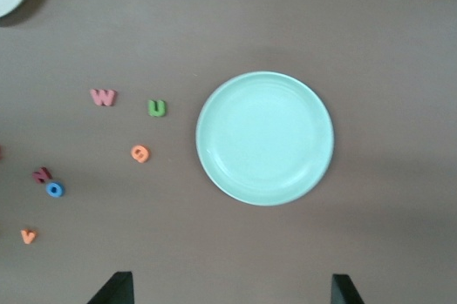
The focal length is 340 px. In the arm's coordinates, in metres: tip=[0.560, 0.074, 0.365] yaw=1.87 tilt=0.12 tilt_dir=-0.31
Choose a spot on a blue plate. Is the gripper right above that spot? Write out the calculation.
Blue plate: at (264, 133)
Where the gripper would land: (264, 147)
Offset right in the picture ≈ 0.000 m
Offset up in the picture ≈ 0.021 m
Picture right, in the arm's axes = (cos(yaw), sin(yaw)) = (cos(1.87), sin(1.87)) = (-0.295, 0.956)
Picture up, in the arm's axes = (-sin(yaw), cos(yaw)) = (-0.956, -0.295)
Move = offset right × picture right + offset up × picture up = 0.000 × (-0.295, 0.956) + 0.021 × (-0.956, -0.295) = (-0.020, -0.006) m
Target = tip + move = (0.560, 0.074) + (-0.020, -0.006) = (0.540, 0.068) m
Distance to move = √((-0.020)² + (-0.006)²) = 0.021 m
Lined up (within 0.02 m)? 0.021 ≥ 0.02, so no
